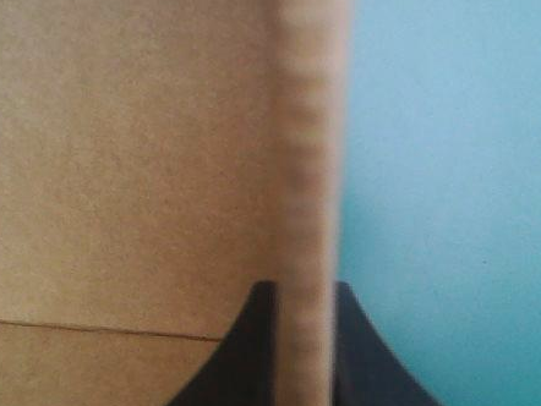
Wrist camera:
(1) Depth to point (364, 132), please. Round it. Spell it out.
Solution: twenty-seven centimetres
(2) Depth to point (465, 220), please. Round it. Spell it out.
Solution: twenty-seven centimetres
(3) Depth to point (344, 316), please. Round it. Spell it out.
Solution: ten centimetres
(4) Depth to point (435, 201), please. Round it. Spell it out.
Solution: twenty-seven centimetres
(5) Depth to point (381, 196), please. Round it. Spell it out.
Solution: twenty-seven centimetres
(6) Depth to point (530, 179), please. Round it. Spell it out.
Solution: twenty-six centimetres
(7) How far is point (400, 137) from where the picture was taken? Round it. Spell it out.
Solution: twenty-seven centimetres
